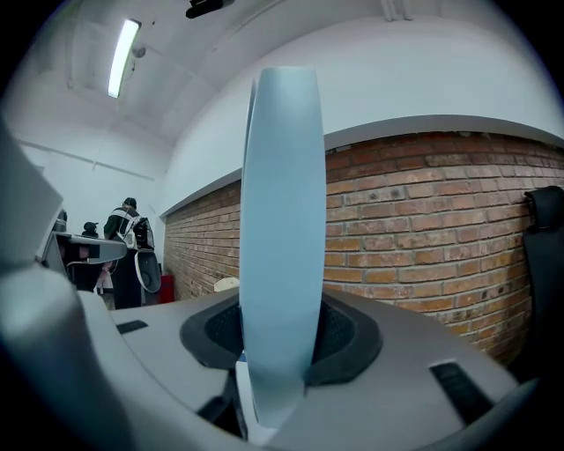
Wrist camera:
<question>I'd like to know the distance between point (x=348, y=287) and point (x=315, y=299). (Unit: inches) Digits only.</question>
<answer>19.2</answer>
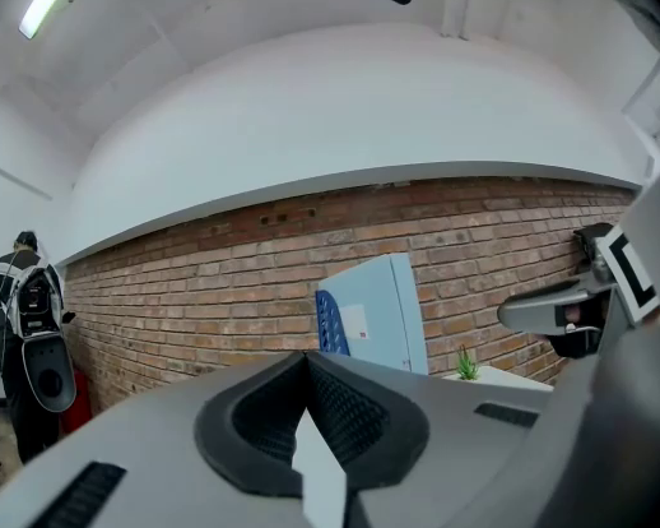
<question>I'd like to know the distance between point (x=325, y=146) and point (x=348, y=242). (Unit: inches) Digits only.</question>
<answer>14.0</answer>
